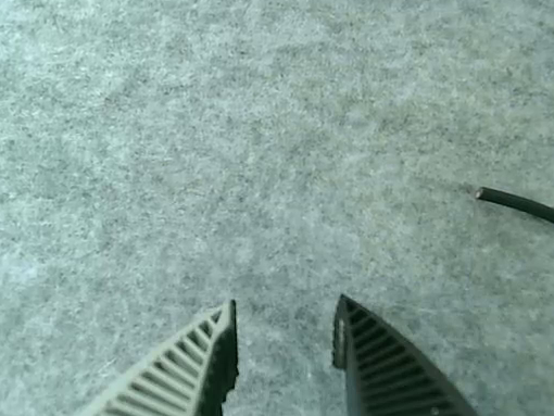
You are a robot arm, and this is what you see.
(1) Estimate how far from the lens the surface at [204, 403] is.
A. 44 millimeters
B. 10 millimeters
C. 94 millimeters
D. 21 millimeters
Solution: C
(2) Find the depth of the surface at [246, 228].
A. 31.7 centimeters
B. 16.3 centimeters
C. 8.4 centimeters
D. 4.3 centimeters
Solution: B
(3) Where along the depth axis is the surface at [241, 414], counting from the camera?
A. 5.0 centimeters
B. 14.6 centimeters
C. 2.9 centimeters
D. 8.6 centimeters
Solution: B
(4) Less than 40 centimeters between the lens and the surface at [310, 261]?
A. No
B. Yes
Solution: B
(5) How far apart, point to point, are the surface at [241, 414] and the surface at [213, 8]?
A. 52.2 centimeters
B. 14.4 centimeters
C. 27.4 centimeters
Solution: B
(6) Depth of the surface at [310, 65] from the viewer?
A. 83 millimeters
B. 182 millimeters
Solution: B
